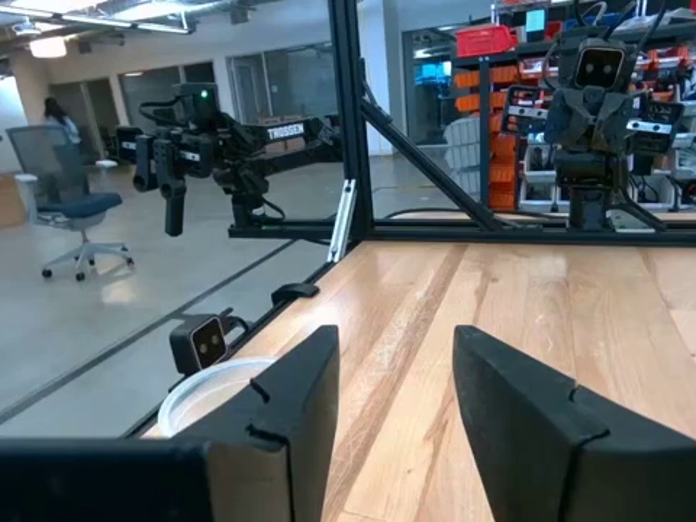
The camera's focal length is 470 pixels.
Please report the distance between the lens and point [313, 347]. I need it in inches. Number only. 3.5
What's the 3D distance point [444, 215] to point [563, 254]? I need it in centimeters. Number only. 25.7
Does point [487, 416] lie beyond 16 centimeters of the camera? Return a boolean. false
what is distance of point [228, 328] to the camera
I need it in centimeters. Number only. 49.0
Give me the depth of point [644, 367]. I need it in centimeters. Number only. 39.3
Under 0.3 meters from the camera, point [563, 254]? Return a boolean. false
